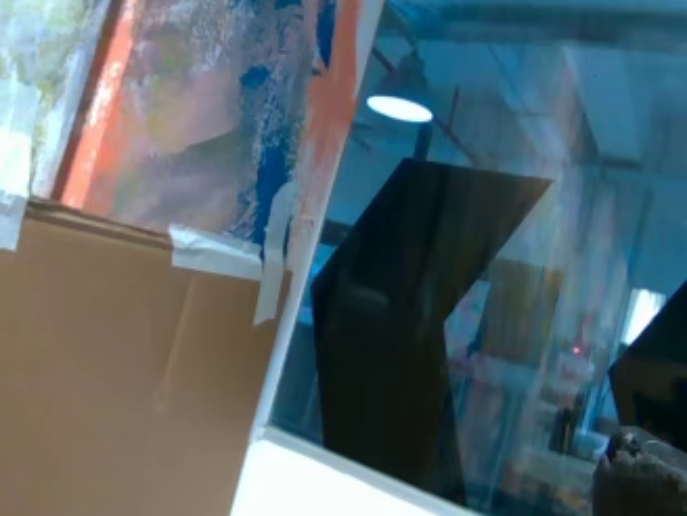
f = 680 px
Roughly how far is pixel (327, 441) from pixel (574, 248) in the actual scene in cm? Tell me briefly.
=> I get 41.2 centimeters.
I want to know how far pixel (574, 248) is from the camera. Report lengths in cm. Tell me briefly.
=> 85.1 centimeters.
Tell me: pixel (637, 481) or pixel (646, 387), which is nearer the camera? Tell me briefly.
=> Pixel (637, 481), it seems.
